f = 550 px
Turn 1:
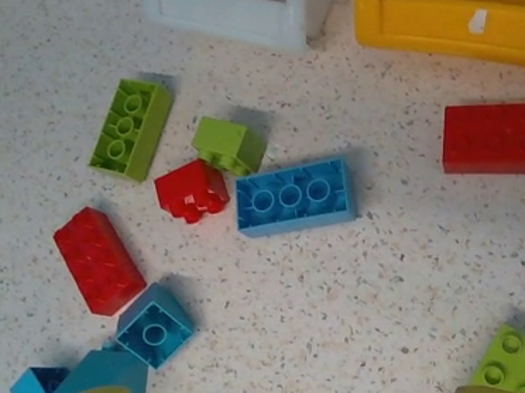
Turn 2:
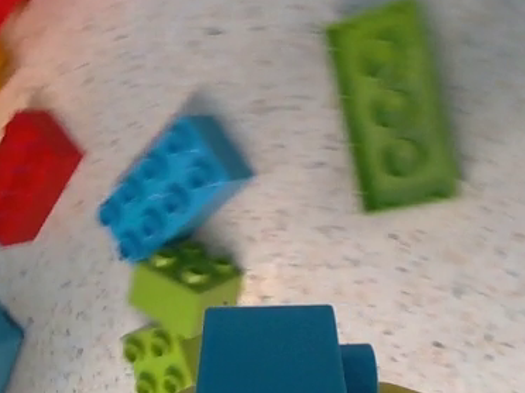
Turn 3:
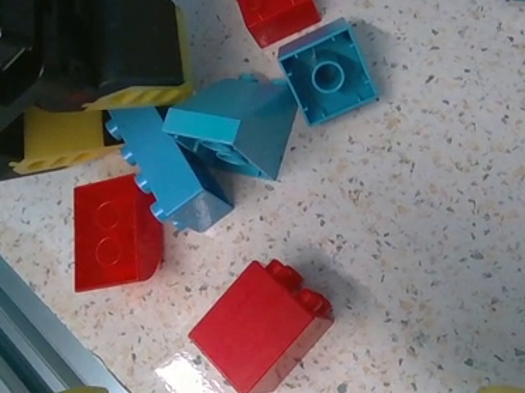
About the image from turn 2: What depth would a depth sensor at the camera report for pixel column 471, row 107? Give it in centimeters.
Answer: 17.2cm
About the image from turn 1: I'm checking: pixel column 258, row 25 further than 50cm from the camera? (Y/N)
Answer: N
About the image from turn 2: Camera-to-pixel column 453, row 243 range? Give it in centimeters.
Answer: 18.0cm
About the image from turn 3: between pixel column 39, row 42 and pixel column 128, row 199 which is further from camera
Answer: pixel column 128, row 199
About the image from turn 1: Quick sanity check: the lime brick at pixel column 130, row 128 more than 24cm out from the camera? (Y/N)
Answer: Y
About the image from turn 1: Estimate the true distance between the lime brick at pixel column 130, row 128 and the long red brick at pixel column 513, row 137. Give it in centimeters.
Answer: 23.4cm
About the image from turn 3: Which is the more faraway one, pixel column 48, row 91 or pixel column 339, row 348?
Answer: pixel column 339, row 348
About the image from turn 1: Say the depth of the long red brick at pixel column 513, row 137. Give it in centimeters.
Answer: 26.9cm
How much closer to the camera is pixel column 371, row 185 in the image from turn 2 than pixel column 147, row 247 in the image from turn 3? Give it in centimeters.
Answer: 5.7cm
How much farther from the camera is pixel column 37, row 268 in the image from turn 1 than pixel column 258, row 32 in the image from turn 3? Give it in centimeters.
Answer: 13.0cm
